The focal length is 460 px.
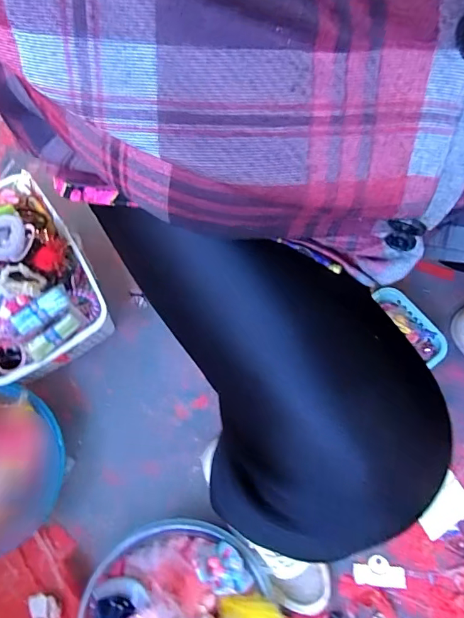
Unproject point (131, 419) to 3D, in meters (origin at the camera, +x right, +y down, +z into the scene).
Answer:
(-0.152, 0.168, 0.695)

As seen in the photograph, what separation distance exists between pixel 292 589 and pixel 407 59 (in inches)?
24.13

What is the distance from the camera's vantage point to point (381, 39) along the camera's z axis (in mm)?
145

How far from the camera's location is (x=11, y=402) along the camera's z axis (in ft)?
1.991

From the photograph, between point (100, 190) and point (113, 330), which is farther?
point (113, 330)

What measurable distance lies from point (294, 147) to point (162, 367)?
58.6cm

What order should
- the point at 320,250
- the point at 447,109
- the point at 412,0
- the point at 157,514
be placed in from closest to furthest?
the point at 412,0 < the point at 447,109 < the point at 320,250 < the point at 157,514

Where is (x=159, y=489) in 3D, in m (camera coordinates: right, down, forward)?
(-0.104, 0.259, 0.659)

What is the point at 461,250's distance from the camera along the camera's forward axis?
36.0 cm

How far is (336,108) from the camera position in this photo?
153 millimetres

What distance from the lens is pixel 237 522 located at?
39.4cm

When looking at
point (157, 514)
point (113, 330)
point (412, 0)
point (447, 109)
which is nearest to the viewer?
point (412, 0)

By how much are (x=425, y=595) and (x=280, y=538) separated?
0.389 metres

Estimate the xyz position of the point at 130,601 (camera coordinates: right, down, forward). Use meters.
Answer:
(-0.113, 0.328, 0.513)

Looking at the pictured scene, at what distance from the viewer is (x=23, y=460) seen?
23.26 inches

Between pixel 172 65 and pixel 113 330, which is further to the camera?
pixel 113 330

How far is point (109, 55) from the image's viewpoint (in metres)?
0.146

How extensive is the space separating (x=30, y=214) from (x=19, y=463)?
357 millimetres

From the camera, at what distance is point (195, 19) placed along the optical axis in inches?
5.57

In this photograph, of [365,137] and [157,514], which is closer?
[365,137]

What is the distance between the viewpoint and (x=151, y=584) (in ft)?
1.725

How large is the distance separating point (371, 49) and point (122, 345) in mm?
631

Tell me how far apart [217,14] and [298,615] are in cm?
67.0
